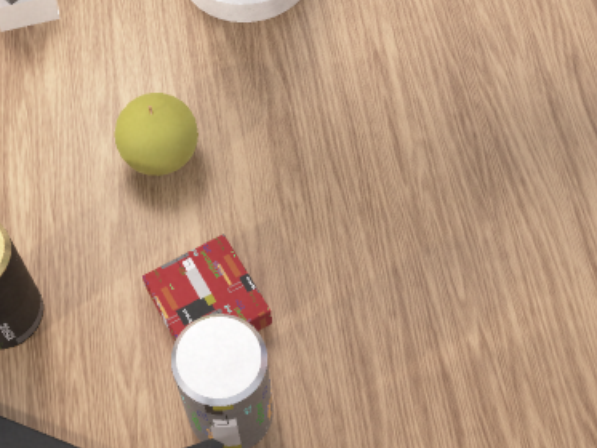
Quick one: depth of the box at (205,288)? Reply in plain English.
It's about 0.872 m away.
Estimate how far from the lens the can at (224,381) is. Reply in plain English.
Approximately 0.739 m.
Quick one: depth of point (117,130)? Reply in plain English.
Looks like 0.915 m.
Guess how far point (175,133) is from the lens. Reply in plain English.
It's roughly 0.903 m from the lens.
Point (232,8) vs point (172,324), which is nearer the lens? Reply in plain English.
Point (172,324) is the nearer one.
